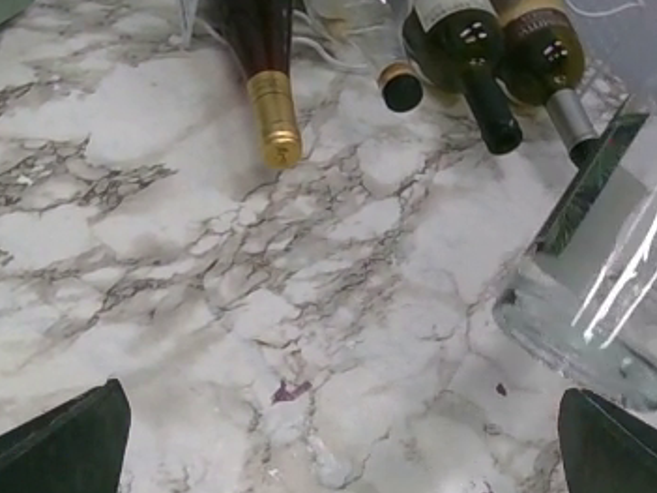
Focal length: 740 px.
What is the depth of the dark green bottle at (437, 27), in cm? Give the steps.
Actual span: about 7.8 cm
Endpoints: (404, 36), (495, 14)
Apparent span = sqrt((495 - 404)^2 + (36 - 14)^2) = 94 px
Distance from the camera = focal length * actual span / apparent span = 740 * 7.8 / 94 = 61.4 cm
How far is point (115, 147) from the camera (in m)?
0.47
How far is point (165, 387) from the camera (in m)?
0.39
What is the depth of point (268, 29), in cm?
51.6
